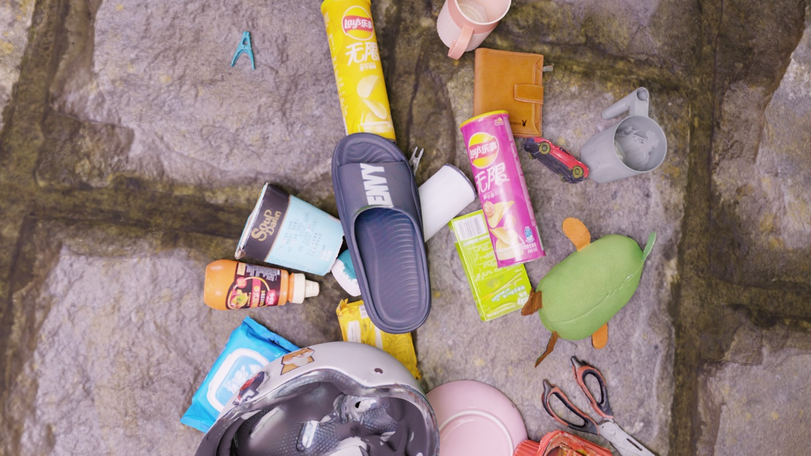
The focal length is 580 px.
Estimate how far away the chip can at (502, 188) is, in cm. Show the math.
Edges: (482, 114), (522, 263)
Real size parallel to the image plane ≈ 21.6 cm
Size in pixels = √((522 - 482)² + (263 - 114)²) = 154 px
Distance = focal length · real size / size in pixels = 580 · 21.6 / 154 = 81.4 cm
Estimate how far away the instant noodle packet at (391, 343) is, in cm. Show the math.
Edges: (340, 300), (419, 380)
Real size parallel to the image plane ≈ 15.6 cm
Size in pixels = √((419 - 340)² + (380 - 300)²) = 112 px
Distance = focal length · real size / size in pixels = 580 · 15.6 / 112 = 80.8 cm
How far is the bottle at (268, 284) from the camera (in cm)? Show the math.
Edges: (203, 284), (319, 284)
Real size parallel to the image plane ≈ 15.4 cm
Size in pixels = 319 - 203 = 116 px
Distance = focal length · real size / size in pixels = 580 · 15.4 / 116 = 77.0 cm
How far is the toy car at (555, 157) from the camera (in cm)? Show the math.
Edges: (527, 138), (584, 179)
Real size parallel to the image plane ≈ 10.6 cm
Size in pixels = √((584 - 527)² + (179 - 138)²) = 70 px
Distance = focal length · real size / size in pixels = 580 · 10.6 / 70 = 87.8 cm
